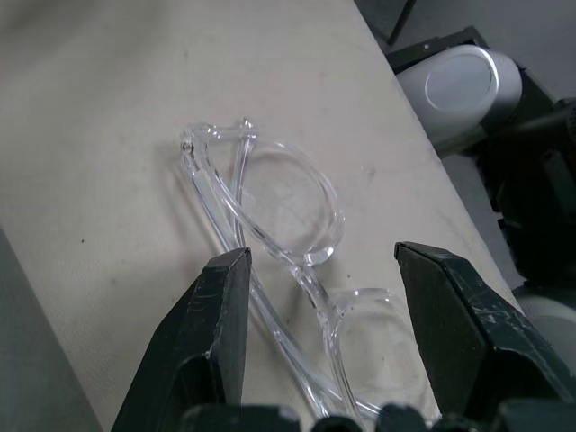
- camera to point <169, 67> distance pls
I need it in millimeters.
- 141 millimeters.
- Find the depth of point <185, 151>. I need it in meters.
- 0.13 meters.
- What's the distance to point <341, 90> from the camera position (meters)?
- 0.16 meters.
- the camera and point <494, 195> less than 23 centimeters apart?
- No.
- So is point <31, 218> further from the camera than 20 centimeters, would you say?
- No.
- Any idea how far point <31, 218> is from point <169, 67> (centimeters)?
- 8 centimeters.
